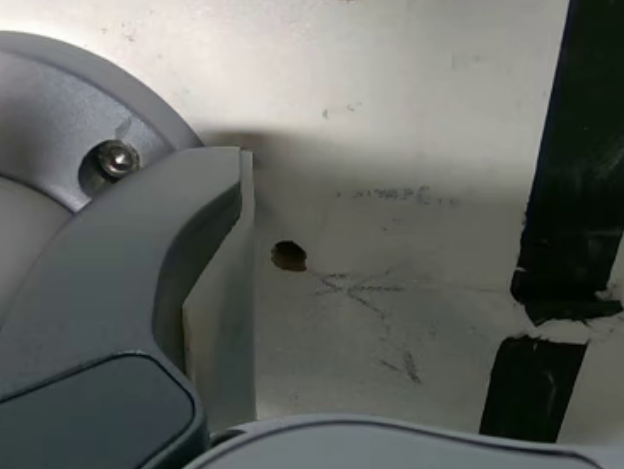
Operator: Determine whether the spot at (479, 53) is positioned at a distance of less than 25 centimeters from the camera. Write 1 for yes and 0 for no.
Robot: 1
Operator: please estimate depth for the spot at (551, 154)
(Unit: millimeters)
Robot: 136
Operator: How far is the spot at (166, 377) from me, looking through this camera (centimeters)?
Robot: 7.1
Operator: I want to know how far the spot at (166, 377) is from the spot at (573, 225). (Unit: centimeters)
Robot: 10.2
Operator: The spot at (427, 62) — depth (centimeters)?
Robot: 12.9
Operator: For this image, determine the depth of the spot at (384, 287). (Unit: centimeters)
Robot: 16.2
